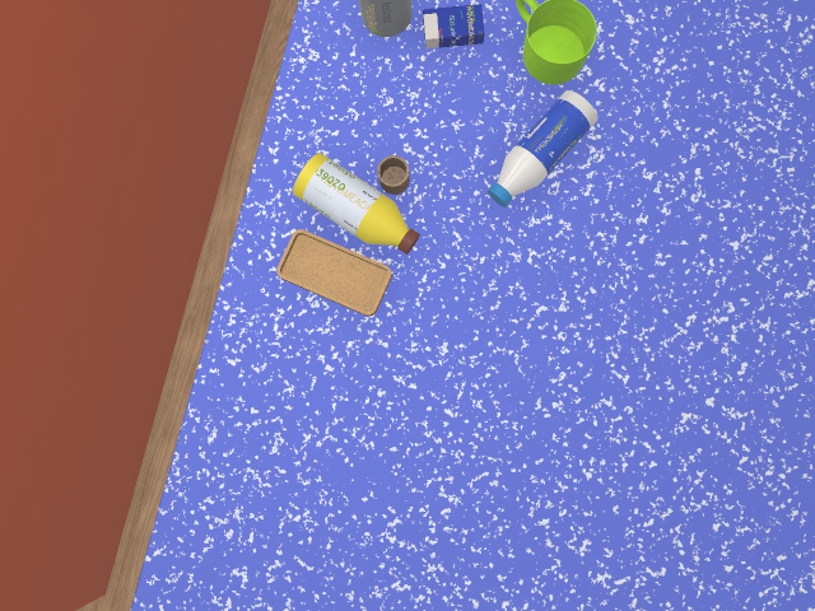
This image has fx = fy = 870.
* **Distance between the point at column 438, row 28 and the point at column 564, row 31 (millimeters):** 164
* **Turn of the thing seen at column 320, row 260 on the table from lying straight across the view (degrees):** 24
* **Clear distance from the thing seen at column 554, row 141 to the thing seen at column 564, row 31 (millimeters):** 20
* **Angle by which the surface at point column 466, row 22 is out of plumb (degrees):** 90
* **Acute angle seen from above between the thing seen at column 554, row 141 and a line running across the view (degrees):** 48
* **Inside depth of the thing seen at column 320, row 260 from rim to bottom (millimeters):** 12
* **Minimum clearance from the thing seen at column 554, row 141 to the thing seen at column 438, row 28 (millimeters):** 124
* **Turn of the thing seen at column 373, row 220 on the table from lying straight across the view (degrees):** 34
